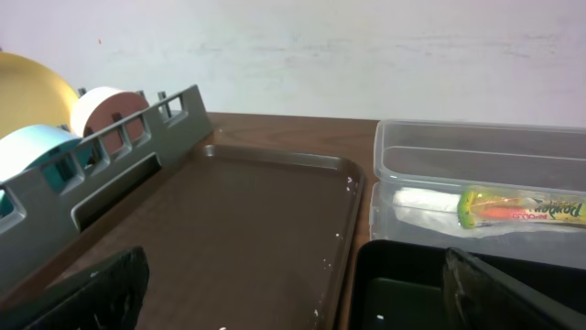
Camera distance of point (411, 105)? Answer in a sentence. Point (411, 105) is at a depth of 0.578 m.
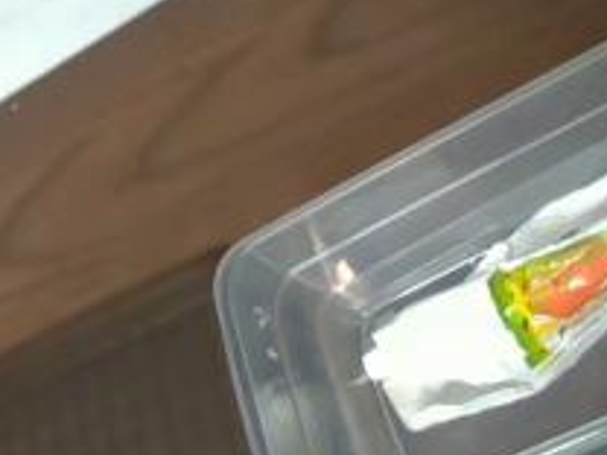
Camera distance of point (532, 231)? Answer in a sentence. Point (532, 231) is at a depth of 0.422 m.
